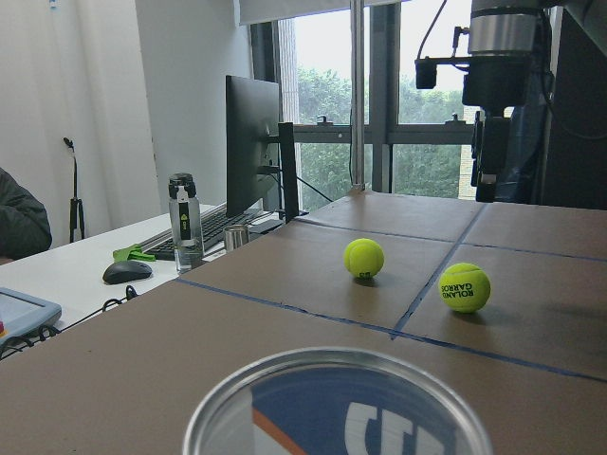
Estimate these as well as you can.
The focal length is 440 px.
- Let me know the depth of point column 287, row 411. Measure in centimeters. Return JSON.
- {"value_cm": 43.3}
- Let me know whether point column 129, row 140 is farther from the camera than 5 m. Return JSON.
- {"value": false}
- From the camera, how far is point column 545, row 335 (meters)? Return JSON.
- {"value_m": 0.552}
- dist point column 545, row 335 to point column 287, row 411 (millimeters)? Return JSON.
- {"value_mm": 343}
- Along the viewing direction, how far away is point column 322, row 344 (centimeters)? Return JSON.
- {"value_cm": 55.1}
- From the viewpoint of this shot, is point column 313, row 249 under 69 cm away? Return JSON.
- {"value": false}
